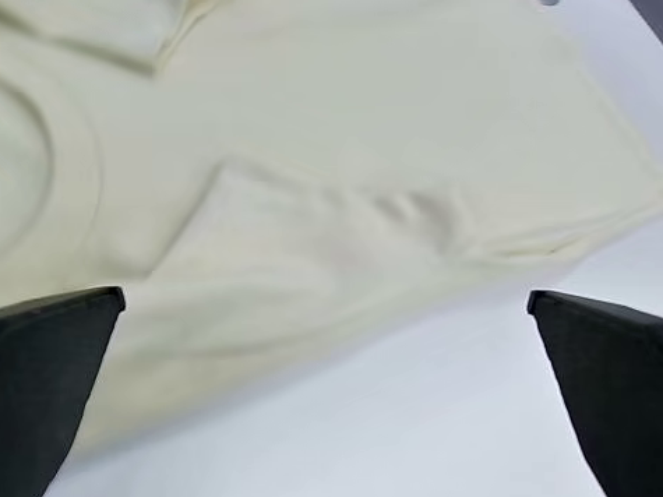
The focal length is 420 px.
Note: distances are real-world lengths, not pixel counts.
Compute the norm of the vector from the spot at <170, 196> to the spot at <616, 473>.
Around 180 mm.
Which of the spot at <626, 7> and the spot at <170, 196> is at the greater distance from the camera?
The spot at <626, 7>.
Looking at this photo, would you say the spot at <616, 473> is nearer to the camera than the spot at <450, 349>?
Yep.
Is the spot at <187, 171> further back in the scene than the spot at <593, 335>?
Yep.
